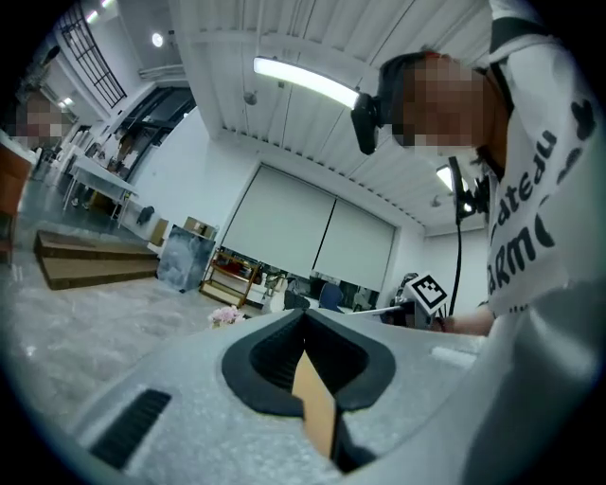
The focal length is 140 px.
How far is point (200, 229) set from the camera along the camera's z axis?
2.08 m

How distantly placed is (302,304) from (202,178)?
294.1cm

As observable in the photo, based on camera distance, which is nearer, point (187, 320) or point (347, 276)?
point (187, 320)

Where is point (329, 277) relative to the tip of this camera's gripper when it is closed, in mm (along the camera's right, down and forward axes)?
(522, 774, 2764)

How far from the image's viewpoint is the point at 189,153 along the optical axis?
225.7 cm

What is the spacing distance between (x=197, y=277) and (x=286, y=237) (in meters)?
1.66

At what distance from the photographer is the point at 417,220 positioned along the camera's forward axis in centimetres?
315.6

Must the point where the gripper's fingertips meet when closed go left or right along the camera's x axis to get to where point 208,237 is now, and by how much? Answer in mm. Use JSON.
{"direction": "left", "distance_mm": 1563}

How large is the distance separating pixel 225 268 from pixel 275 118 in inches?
102.78

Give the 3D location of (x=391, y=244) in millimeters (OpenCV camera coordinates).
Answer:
(2219, 190, 3262)

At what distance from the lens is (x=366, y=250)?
3086mm

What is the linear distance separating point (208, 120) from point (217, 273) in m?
2.86

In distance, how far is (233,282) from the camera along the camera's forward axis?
2172 mm

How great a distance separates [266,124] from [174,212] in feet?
7.56

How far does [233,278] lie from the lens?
2182 mm

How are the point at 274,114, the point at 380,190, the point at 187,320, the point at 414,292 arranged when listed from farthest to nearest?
the point at 380,190 → the point at 274,114 → the point at 187,320 → the point at 414,292

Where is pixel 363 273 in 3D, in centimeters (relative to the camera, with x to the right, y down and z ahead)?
(132.6, 80.1, 298.6)

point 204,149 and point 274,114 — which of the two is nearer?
point 274,114

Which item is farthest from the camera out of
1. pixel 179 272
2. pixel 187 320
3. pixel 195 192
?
pixel 195 192

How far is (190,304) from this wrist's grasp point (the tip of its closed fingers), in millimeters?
2038

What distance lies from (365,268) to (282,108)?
3422 mm

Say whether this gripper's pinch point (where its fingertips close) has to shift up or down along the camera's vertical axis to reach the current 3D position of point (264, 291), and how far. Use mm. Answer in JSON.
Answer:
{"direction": "down", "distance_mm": 864}

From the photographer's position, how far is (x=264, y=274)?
8.116 ft

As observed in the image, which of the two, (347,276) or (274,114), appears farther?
(347,276)

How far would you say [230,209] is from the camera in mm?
2348

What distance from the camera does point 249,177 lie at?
254.3 cm

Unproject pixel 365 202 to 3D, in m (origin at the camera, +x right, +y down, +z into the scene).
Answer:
(1.343, -0.769, 2.927)
